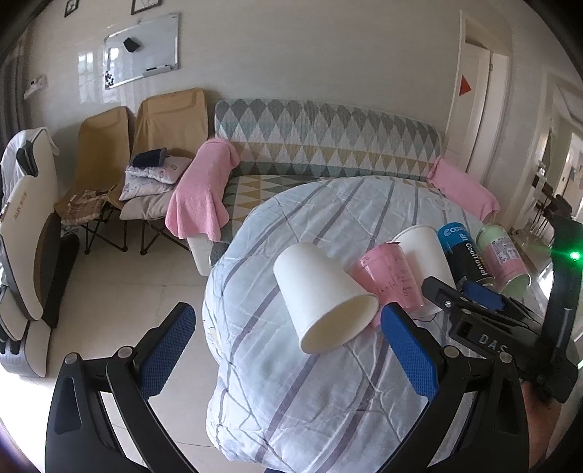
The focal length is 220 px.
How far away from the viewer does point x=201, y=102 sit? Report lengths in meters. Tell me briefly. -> Point x=201, y=102 appears at a camera distance of 1.066 m.
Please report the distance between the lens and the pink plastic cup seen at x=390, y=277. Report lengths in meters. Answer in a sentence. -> The distance between the lens and the pink plastic cup seen at x=390, y=277 is 0.176 m.
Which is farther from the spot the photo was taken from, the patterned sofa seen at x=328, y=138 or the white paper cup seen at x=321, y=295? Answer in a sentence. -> From the camera's viewpoint, the farther of the patterned sofa seen at x=328, y=138 and the white paper cup seen at x=321, y=295 is the patterned sofa.
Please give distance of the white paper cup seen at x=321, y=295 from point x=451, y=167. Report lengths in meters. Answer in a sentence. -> From the white paper cup seen at x=321, y=295 to point x=451, y=167 it is 1.583 m.
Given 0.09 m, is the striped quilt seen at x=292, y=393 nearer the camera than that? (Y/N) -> N
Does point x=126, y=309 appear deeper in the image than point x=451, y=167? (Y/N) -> N
